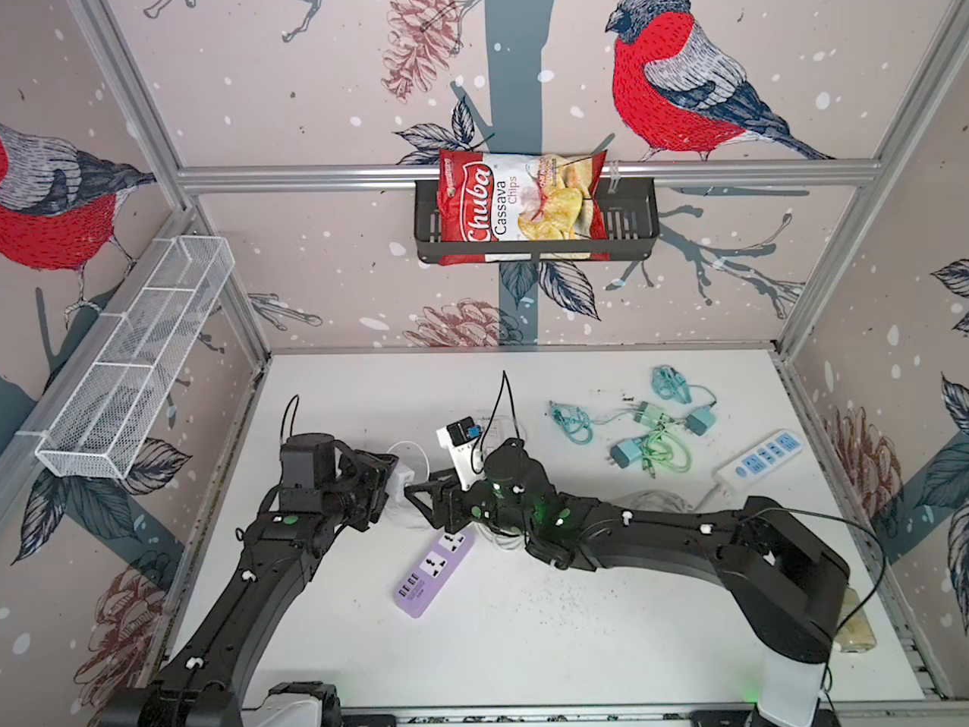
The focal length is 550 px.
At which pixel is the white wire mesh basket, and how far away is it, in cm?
(109, 414), 73.0 cm
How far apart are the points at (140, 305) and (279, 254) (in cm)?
34.2
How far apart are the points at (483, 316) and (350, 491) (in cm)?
61.5
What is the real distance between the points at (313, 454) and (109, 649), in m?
0.477
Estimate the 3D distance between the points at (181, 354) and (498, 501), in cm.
52.0
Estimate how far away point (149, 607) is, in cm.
89.0
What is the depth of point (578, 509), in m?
0.666
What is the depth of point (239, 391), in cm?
122.9
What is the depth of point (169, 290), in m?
0.900
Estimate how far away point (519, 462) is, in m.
0.659
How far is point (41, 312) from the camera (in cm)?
70.5
